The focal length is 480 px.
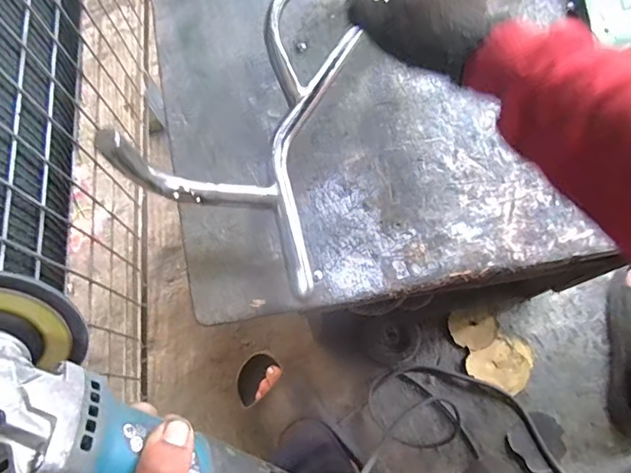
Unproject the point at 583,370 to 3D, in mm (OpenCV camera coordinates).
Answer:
(462, 231, 849)

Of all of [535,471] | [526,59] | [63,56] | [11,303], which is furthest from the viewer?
[535,471]

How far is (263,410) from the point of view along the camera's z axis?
778mm

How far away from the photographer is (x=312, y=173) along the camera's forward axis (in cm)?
49.7

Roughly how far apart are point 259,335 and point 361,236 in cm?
46.8

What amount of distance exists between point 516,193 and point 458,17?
0.655 feet

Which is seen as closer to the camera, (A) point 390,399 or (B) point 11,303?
(B) point 11,303

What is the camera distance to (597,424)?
820mm

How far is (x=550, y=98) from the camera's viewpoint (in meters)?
0.32

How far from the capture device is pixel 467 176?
48.8cm

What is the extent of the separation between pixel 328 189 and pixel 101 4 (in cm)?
54.0

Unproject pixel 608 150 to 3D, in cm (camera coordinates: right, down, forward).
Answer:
(18.3, -5.4, 30.3)

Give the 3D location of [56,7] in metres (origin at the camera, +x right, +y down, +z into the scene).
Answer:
(-0.333, -0.295, 0.601)

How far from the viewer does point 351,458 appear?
0.74m

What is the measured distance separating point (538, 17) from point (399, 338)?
53.7cm

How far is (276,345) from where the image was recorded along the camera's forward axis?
0.87m

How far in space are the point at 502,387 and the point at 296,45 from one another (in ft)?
2.14

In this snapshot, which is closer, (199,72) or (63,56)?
(199,72)

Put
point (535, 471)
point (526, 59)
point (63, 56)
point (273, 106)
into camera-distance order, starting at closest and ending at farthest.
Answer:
point (526, 59)
point (273, 106)
point (63, 56)
point (535, 471)

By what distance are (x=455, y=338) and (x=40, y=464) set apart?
752 mm

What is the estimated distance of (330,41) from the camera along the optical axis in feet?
1.78

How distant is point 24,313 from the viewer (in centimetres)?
24.9

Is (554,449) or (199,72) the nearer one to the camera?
(199,72)
